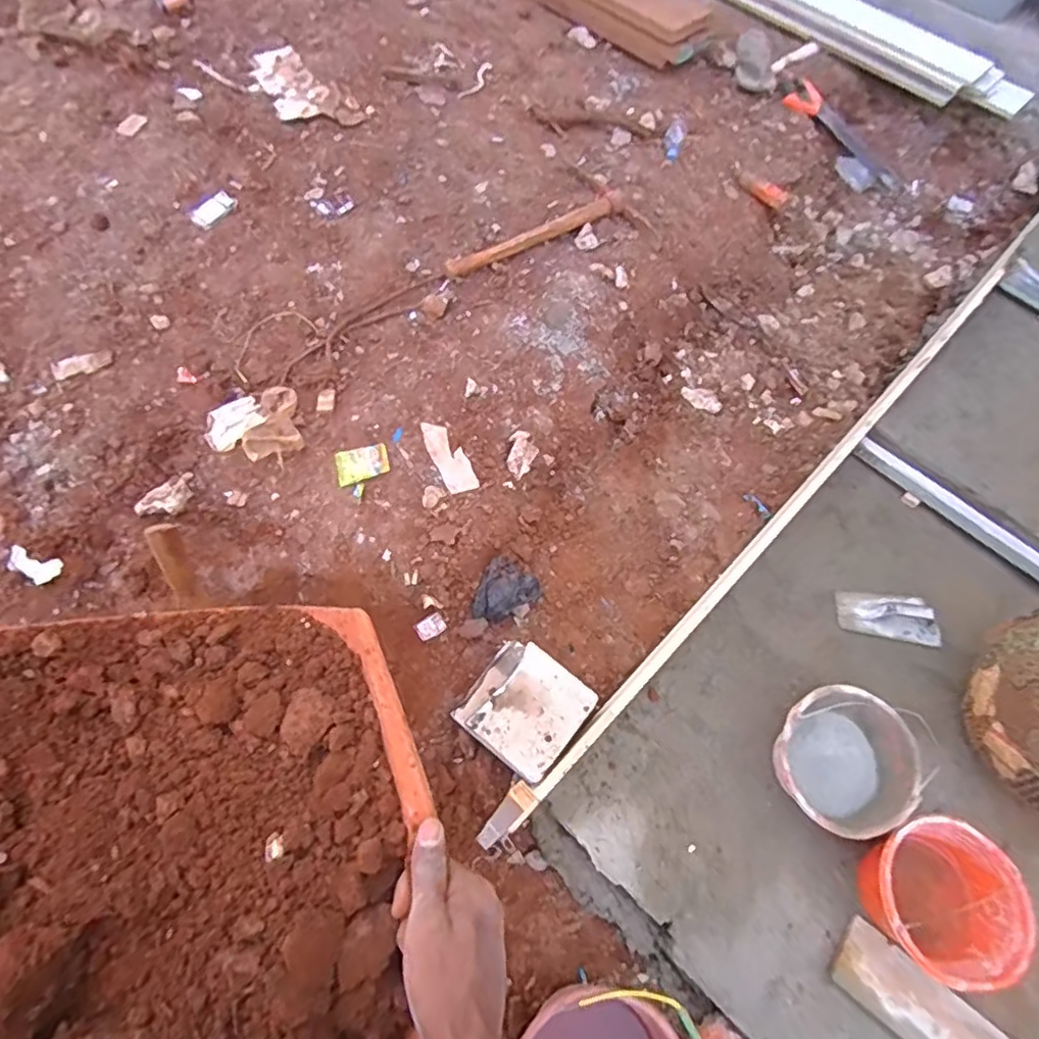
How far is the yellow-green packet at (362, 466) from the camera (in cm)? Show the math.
Edges: (335, 471), (389, 460)
Physical span ≈ 12.5 cm
Span in pixels = sqrt((389 - 335)^2 + (471 - 460)^2) = 55 px
Focal length ≈ 640 px
Distance = focal length * physical span / span in pixels = 640 * 12.5 / 55 = 145.5 cm
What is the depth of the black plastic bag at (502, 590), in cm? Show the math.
Edges: (473, 594), (541, 594)
Physical span ≈ 14.9 cm
Span in pixels = 541 - 473 = 68 px
Distance = focal length * physical span / span in pixels = 640 * 14.9 / 68 = 140.2 cm
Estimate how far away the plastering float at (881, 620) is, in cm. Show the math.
Edges: (835, 606), (939, 626)
Physical span ≈ 23.1 cm
Span in pixels = sqrt((939 - 835)^2 + (626 - 606)^2) = 106 px
Distance = focal length * physical span / span in pixels = 640 * 23.1 / 106 = 139.5 cm
